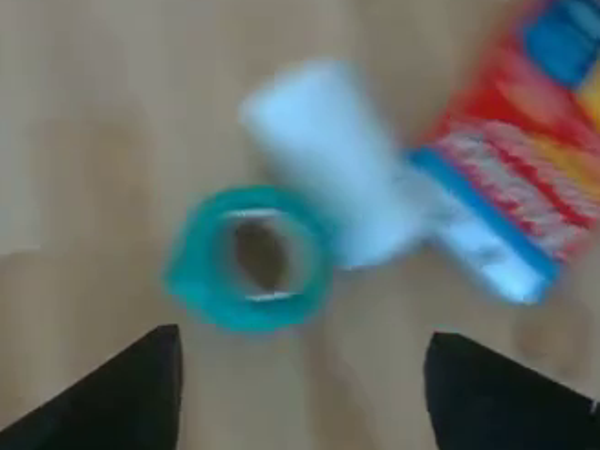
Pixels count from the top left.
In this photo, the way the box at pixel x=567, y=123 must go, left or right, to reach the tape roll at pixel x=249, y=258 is left.
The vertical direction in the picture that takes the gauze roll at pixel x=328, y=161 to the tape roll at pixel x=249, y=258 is down.
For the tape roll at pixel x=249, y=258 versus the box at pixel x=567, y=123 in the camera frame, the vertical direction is down.
